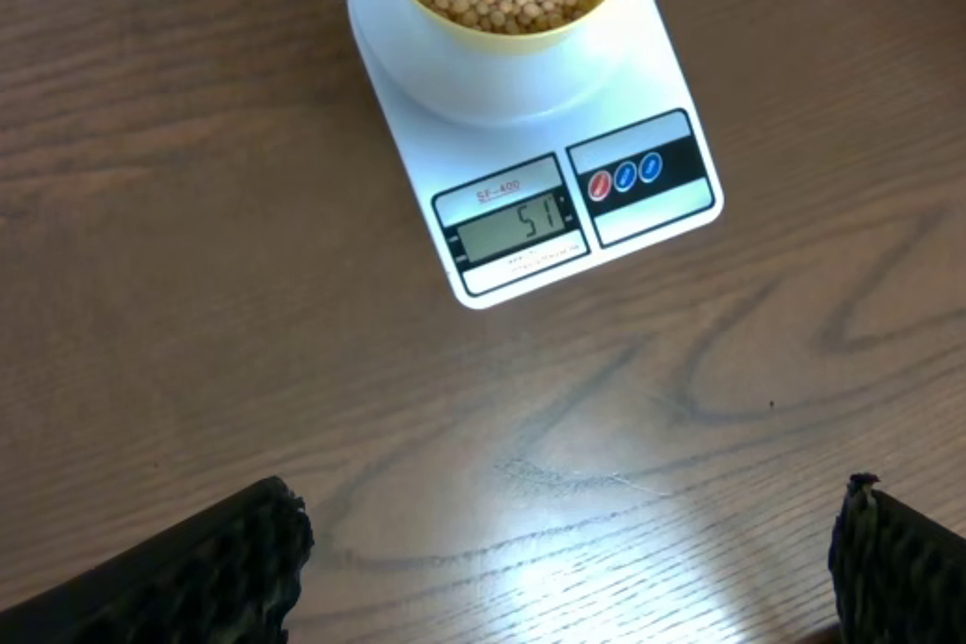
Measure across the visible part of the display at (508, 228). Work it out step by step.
Physical span ≈ 5.1 cm
Opposite edges: (464, 243), (559, 211)
Span in pixels = √((559 − 464)² + (243 − 211)²) = 100 px
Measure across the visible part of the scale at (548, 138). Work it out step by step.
Physical span ≈ 15.0 cm
Opposite edges: (399, 148), (670, 45)
Span in pixels = √((670 − 399)² + (148 − 45)²) = 290 px
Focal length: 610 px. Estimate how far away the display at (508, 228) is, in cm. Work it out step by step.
Distance = focal length × physical span ÷ span in pixels = 610 × 5.1 ÷ 100 = 31.1 cm
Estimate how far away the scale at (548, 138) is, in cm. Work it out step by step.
Distance = focal length × physical span ÷ span in pixels = 610 × 15.0 ÷ 290 = 31.6 cm
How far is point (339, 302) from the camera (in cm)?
31.7
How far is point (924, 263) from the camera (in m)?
0.35
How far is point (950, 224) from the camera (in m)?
0.35
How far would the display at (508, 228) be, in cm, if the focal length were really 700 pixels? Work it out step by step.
Distance = focal length × physical span ÷ span in pixels = 700 × 5.1 ÷ 100 = 35.7 cm
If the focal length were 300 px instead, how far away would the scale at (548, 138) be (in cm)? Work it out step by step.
Distance = focal length × physical span ÷ span in pixels = 300 × 15.0 ÷ 290 = 15.5 cm
